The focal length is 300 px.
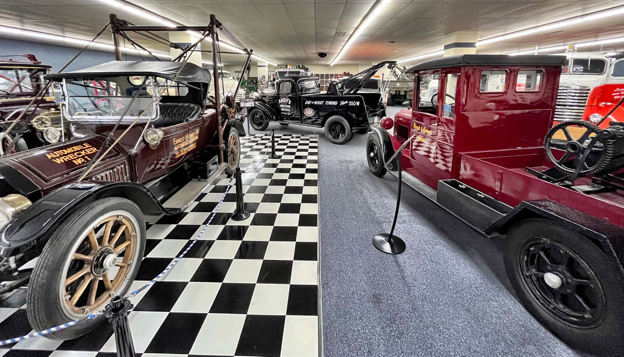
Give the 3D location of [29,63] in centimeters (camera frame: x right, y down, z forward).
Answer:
(-559, -227, 586)

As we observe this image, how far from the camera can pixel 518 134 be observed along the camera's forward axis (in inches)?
128

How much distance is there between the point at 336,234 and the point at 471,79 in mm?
2113

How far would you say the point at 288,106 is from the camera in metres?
9.02

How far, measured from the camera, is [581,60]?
6.68 metres

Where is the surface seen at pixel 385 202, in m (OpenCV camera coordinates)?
(1.01, 0.33, 4.07)

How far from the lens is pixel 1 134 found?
2.49m

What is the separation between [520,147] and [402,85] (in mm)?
15784

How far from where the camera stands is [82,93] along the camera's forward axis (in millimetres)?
3240

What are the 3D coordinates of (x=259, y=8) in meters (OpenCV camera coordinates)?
(-1.33, -4.29, 7.46)

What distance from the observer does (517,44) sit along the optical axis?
1447 centimetres

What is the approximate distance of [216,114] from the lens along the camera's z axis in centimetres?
443

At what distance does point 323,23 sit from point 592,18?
26.0 ft

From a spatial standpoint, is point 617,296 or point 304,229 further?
point 304,229

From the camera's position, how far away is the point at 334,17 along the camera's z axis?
8625mm

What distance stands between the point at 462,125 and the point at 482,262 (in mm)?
1373

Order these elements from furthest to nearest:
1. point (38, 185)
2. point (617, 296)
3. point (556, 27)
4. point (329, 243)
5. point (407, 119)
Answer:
1. point (556, 27)
2. point (407, 119)
3. point (329, 243)
4. point (38, 185)
5. point (617, 296)

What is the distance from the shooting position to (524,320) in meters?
2.03

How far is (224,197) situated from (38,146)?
2853mm

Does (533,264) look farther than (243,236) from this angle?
No

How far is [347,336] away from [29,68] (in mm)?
7751

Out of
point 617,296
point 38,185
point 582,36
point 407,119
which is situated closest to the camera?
point 617,296

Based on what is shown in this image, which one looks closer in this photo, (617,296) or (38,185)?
(617,296)
